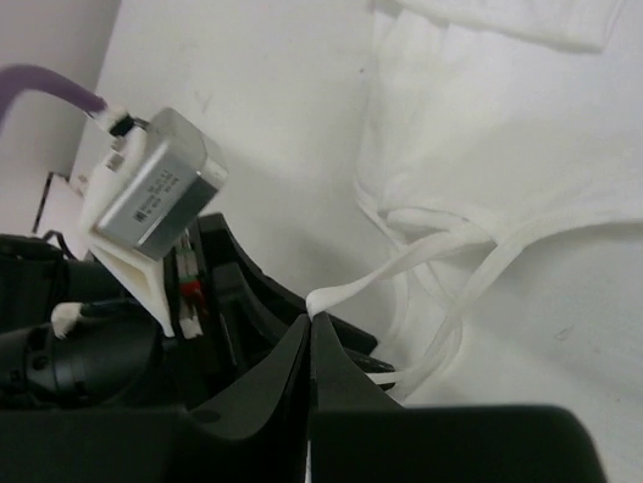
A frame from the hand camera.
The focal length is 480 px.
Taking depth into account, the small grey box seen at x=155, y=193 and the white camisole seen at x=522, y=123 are 180 mm apart.
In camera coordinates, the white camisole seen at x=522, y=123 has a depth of 240 mm.
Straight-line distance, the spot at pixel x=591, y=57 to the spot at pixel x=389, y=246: 137 mm.
